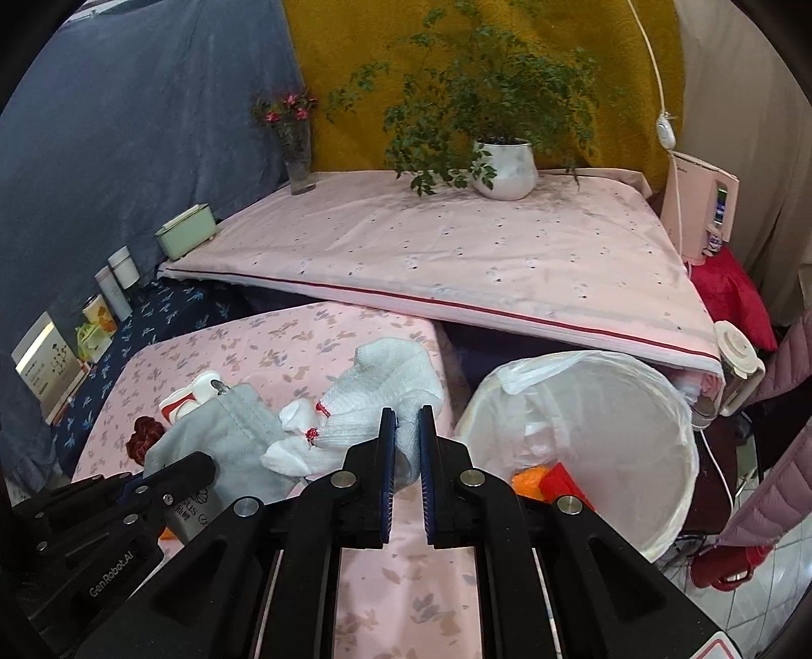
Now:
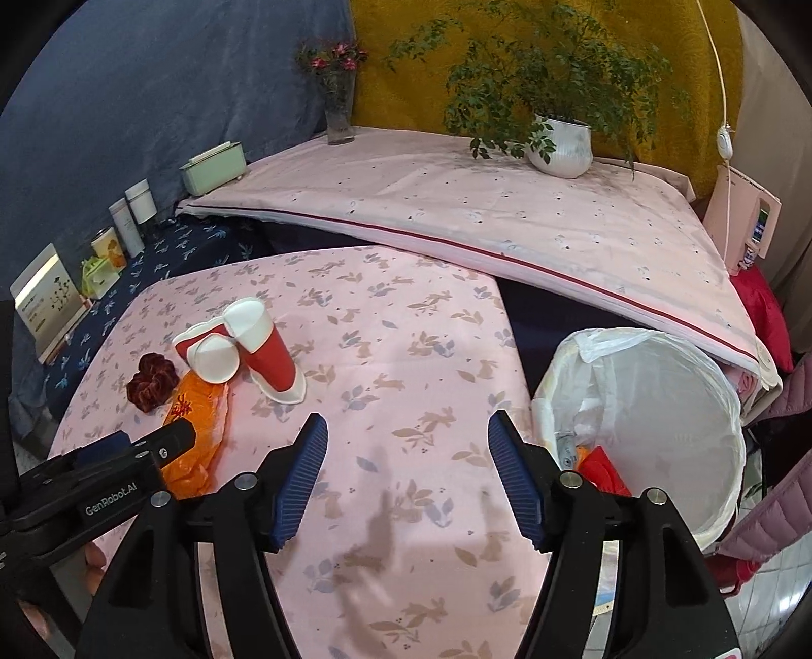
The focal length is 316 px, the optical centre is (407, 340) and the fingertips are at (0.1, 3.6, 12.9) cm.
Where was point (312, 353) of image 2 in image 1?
[271, 410]
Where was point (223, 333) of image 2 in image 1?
[194, 400]
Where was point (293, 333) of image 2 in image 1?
[256, 393]
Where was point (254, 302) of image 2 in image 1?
[212, 376]
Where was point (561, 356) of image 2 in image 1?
[481, 393]
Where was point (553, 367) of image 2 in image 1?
[472, 405]
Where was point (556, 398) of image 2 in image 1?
[484, 430]
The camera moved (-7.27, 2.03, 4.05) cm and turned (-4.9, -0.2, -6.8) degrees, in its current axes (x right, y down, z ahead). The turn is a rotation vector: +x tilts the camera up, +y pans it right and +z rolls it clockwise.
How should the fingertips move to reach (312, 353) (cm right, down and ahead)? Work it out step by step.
Match in image 1: (271, 410)
Lens distortion: too large to triangulate
Depth ~ 31.6 cm
Right of the camera ~ -9.9 cm
Down from the camera ~ 1.3 cm
From the fingertips = (right, down, depth) - fingertips = (-9.9, 1.3, 31.6) - (0.1, 3.6, 12.9) = (-10.0, -2.3, 18.7) cm
Between the fingers? no
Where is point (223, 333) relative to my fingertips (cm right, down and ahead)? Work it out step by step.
Match in image 1: (194, 400)
Lens distortion: too large to triangulate
Depth ~ 27.2 cm
Right of the camera ~ -18.2 cm
Down from the camera ~ -0.7 cm
From the fingertips = (right, down, depth) - fingertips = (-18.2, -0.7, 27.2) - (0.1, 3.6, 12.9) = (-18.3, -4.3, 14.3) cm
Between the fingers? no
